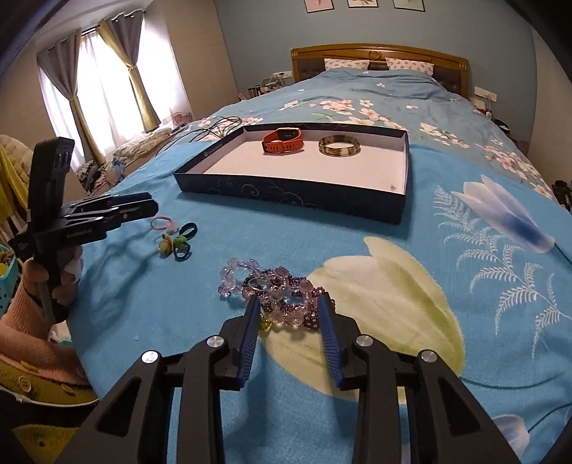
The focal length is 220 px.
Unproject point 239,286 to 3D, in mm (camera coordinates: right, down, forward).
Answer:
(-35, 29, 158)

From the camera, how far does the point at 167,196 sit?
0.29 meters

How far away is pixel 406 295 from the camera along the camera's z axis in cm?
13.1

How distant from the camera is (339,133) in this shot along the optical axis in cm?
30.7

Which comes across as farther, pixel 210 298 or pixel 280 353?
pixel 210 298

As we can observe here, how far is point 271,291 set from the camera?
0.14 m

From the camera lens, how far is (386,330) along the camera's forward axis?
118 mm

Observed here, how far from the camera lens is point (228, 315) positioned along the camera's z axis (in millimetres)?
147

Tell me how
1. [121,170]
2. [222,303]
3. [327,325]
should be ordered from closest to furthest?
[327,325] < [222,303] < [121,170]

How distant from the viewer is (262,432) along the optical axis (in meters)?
0.09

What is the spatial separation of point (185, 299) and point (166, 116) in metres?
2.94

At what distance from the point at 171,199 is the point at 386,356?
319mm

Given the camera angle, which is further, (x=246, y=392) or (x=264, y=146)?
(x=264, y=146)

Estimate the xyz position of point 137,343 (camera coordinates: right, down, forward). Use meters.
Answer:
(-0.124, 0.080, 0.137)

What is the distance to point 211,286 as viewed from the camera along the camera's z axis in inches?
6.58

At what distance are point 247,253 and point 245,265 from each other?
0.063 ft

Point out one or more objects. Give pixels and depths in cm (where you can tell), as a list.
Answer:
- orange watch (284, 140)
- yellow-green bangle (338, 147)
- pink hair tie (162, 223)
- dark blue tray (286, 192): 21.0 cm

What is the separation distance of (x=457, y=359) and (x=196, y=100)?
9.316 ft
